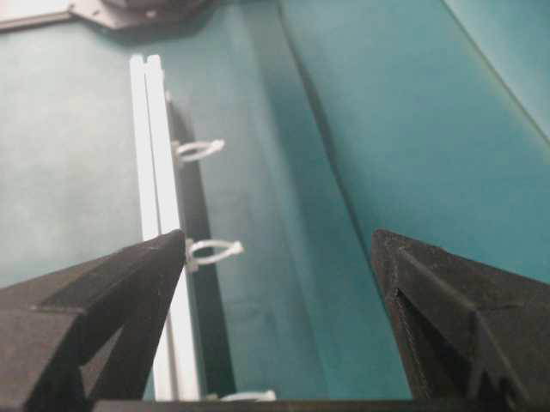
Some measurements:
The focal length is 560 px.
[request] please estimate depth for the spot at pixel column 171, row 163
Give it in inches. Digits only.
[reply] 18.6
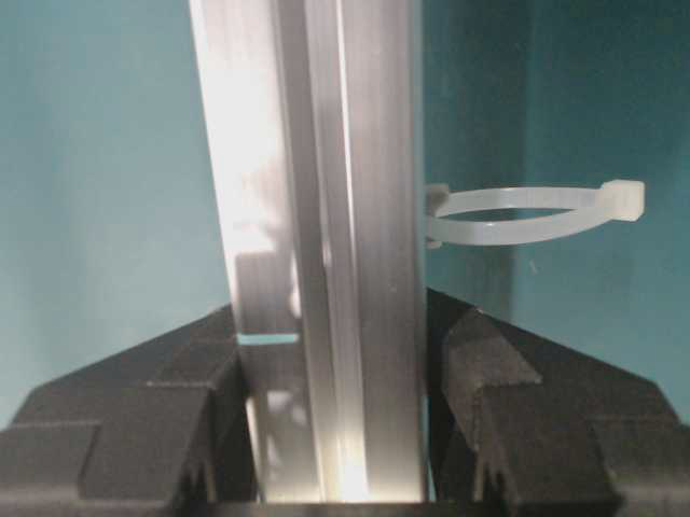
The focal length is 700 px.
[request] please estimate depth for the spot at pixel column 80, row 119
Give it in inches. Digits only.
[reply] 7.3
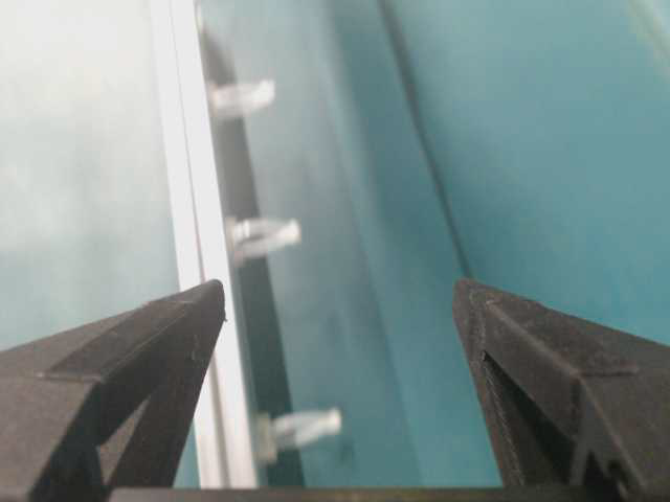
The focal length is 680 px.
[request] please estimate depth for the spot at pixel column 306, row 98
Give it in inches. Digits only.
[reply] 21.1
